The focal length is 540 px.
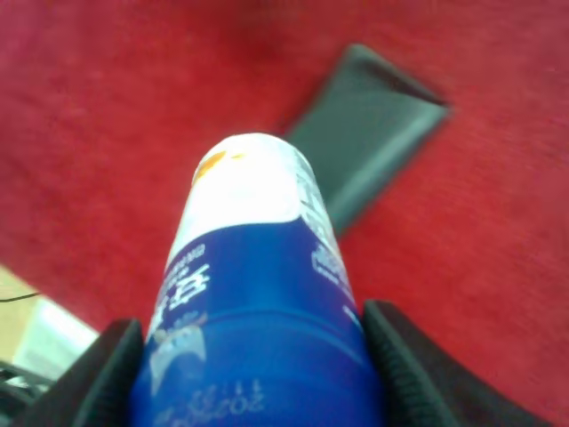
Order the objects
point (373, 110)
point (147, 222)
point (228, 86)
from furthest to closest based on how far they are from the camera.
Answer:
1. point (147, 222)
2. point (228, 86)
3. point (373, 110)

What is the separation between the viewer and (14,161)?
434mm

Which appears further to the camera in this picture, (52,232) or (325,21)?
(52,232)

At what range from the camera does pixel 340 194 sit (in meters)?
0.331

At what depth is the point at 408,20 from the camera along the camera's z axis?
1.081ft

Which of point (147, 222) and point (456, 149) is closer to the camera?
point (456, 149)

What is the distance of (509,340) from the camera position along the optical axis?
1.147ft

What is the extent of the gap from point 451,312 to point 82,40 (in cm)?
32.1

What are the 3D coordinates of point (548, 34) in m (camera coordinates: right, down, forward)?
(0.146, -0.108, 0.311)

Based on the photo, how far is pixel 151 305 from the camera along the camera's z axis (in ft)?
1.384

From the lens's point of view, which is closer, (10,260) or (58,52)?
(58,52)

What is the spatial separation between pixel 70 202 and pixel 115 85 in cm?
9.8

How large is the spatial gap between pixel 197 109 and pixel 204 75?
0.078 feet

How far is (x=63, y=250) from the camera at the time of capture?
1.426 ft

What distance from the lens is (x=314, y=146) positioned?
13.08 inches

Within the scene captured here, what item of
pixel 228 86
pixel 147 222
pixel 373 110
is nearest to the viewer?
pixel 373 110

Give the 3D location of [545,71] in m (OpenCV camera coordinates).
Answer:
(0.146, -0.088, 0.315)

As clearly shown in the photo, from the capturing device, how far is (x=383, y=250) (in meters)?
0.361

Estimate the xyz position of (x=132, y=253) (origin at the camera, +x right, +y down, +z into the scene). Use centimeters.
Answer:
(-12.0, 2.2, 41.8)

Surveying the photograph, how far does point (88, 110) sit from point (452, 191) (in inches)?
10.52

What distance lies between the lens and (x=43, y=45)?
408mm

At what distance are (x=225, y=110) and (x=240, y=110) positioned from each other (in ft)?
0.036

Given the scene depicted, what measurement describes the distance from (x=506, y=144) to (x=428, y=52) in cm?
7.2
